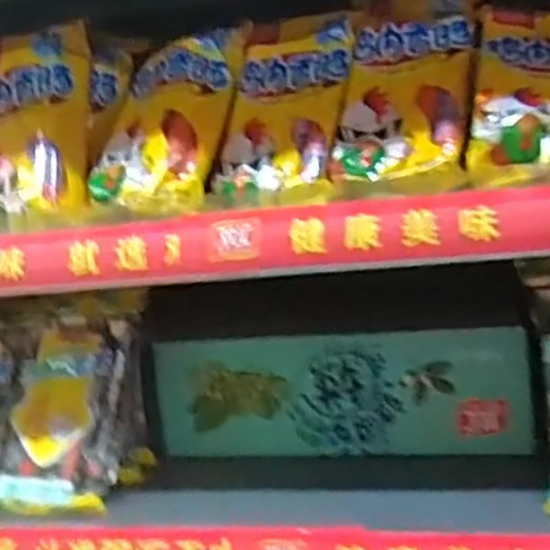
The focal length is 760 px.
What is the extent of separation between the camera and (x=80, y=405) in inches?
26.63

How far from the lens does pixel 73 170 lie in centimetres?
66.7

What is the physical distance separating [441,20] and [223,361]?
0.370 metres

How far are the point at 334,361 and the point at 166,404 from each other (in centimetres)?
17.0

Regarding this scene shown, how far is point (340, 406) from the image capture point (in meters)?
0.709

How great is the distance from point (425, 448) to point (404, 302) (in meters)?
0.260

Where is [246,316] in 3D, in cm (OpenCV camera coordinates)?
(-3.6, 5.3, 97.2)

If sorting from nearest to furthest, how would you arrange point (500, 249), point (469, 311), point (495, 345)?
point (500, 249) → point (495, 345) → point (469, 311)

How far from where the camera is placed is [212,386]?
2.415ft

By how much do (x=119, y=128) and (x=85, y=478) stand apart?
0.302m

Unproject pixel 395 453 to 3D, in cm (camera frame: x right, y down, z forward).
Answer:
(11.1, 16.3, 70.1)

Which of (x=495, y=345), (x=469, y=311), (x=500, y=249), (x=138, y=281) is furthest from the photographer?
(x=469, y=311)

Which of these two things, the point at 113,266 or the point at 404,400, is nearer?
the point at 113,266

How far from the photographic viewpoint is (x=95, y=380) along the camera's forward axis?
686mm

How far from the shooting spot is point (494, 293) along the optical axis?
34.30 inches

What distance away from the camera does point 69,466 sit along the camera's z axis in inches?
25.99

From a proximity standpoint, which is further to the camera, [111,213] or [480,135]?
[111,213]

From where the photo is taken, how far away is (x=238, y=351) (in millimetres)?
729

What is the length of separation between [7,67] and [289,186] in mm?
292

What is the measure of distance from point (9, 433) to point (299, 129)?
373 millimetres

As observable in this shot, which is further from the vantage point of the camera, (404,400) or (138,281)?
(404,400)

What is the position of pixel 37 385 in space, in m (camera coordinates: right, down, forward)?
(-0.214, 0.099, 0.707)

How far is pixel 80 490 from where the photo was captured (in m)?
0.663
